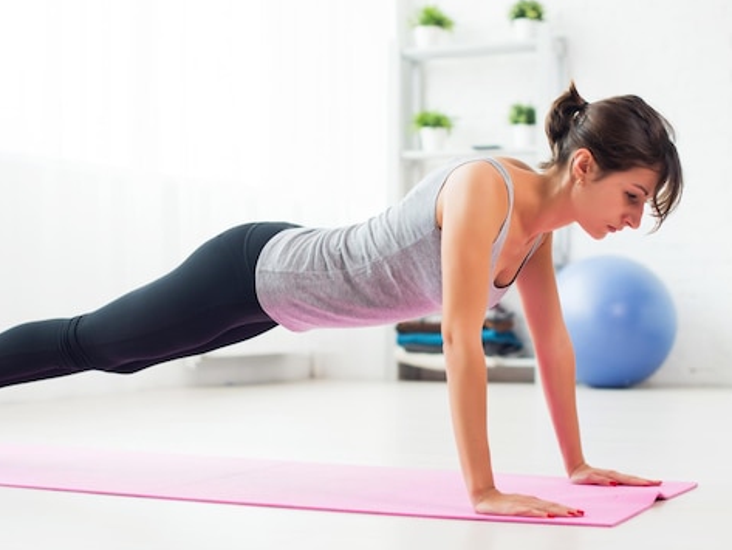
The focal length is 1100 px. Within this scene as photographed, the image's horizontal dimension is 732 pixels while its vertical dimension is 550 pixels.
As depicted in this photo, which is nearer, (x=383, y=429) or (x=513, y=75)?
(x=383, y=429)

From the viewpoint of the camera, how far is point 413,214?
184 centimetres

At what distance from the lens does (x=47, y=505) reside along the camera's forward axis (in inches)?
69.4

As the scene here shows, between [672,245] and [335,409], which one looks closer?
[335,409]

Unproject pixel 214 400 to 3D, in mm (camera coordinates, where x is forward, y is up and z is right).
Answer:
(4051, -465, -563)

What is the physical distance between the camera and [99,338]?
1983mm

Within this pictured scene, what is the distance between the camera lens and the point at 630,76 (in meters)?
5.36

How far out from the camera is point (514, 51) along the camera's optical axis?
17.9 ft

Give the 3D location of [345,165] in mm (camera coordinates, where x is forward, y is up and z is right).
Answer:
(5651, 565, -104)

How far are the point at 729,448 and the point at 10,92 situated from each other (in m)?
2.56

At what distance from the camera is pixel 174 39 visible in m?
4.48

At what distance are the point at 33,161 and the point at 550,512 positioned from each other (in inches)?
108

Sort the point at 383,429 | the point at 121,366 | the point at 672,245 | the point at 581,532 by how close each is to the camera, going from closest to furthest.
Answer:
the point at 581,532, the point at 121,366, the point at 383,429, the point at 672,245

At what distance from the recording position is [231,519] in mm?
1655

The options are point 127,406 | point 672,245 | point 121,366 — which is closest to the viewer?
point 121,366

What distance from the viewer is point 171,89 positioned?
4.46 m

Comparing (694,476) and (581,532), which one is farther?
(694,476)

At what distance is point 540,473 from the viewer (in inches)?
86.9

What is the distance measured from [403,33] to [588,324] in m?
2.02

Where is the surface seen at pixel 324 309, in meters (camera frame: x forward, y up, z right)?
(1.96, -0.06, -0.07)

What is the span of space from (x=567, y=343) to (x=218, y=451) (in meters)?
0.93

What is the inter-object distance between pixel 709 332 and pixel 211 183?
241 centimetres

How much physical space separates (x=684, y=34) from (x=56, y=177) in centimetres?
304
